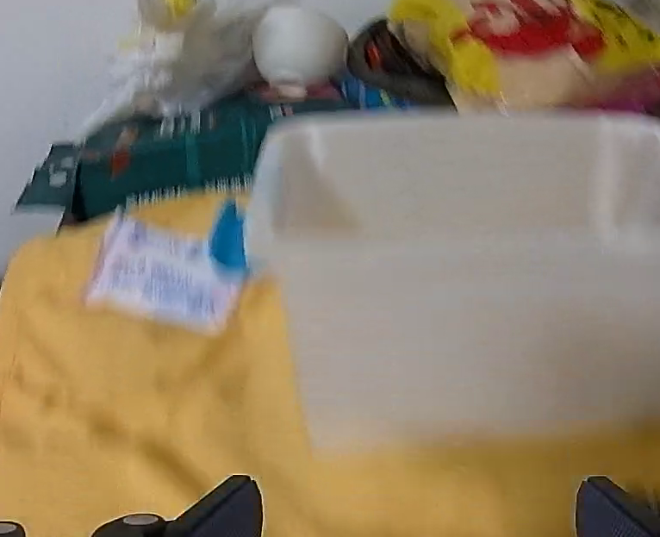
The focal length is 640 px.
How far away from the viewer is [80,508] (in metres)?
0.300

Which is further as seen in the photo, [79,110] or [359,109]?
[79,110]

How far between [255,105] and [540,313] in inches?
16.29

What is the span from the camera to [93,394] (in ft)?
1.239

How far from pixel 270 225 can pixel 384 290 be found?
0.057 metres

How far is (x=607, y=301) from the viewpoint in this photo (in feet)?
0.922

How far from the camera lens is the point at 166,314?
443 millimetres

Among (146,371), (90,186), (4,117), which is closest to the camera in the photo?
(146,371)

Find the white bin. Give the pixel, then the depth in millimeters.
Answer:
(505,282), 274 millimeters

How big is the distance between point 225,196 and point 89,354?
0.654ft

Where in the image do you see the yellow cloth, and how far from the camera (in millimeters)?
(118, 421), 360 millimeters

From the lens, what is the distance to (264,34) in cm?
60.8

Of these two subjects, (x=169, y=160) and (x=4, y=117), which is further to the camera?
(x=4, y=117)

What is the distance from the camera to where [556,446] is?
33.0 cm

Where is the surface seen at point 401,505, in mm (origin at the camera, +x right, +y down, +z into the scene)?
(34, 119, 307)

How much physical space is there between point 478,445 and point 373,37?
46.8 cm

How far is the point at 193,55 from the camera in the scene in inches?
22.70

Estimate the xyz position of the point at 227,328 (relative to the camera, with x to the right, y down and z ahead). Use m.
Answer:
(-0.070, 0.040, 0.435)

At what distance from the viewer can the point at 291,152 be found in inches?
15.48
